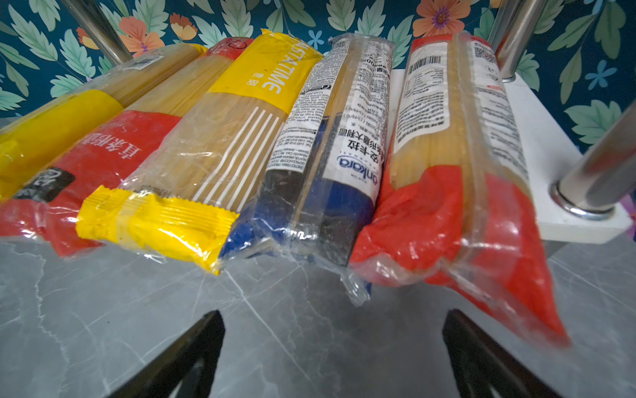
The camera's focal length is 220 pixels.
[request] I need to know if the surface at (x=572, y=374) is closer than 7 cm to the camera.
(A) Yes
(B) No
[reply] B
[request] The surface at (x=539, y=351) or the surface at (x=94, y=37), farther from camera?
(A) the surface at (x=539, y=351)
(B) the surface at (x=94, y=37)
[reply] B
[request] How far is the surface at (x=313, y=276) from where the picture was taken?
(A) 10.8 cm
(B) 19.3 cm
[reply] B
[request] Check the photo: how much farther is the surface at (x=580, y=21) than the surface at (x=108, y=319)?
(A) 1.9 cm
(B) 14.0 cm
(C) 3.8 cm
(D) 7.3 cm
[reply] D
[request] is the surface at (x=164, y=115) closer than 7.6 cm to the camera
(A) Yes
(B) No
[reply] B
[request] Please compute the straight-line distance between the surface at (x=572, y=374) and the surface at (x=313, y=276).
(A) 17.6 cm
(B) 8.2 cm
(C) 38.0 cm
[reply] A
